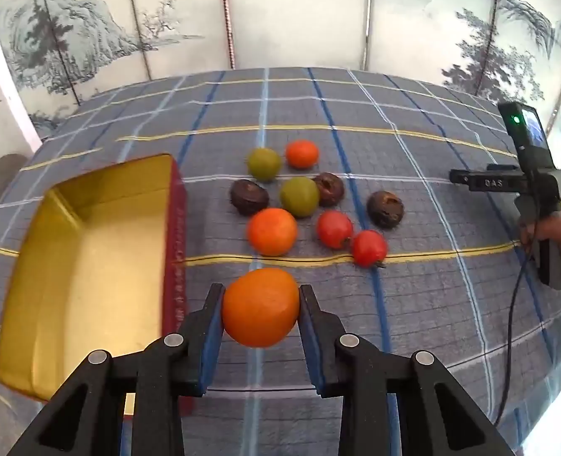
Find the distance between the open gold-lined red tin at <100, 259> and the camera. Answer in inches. That's 8.3 inches.
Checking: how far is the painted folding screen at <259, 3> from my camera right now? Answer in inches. Depth: 24.4 inches.
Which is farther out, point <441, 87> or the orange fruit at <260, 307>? That's point <441, 87>.
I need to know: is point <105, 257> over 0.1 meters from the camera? Yes.
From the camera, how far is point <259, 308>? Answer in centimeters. Maybe 10.0 centimeters.
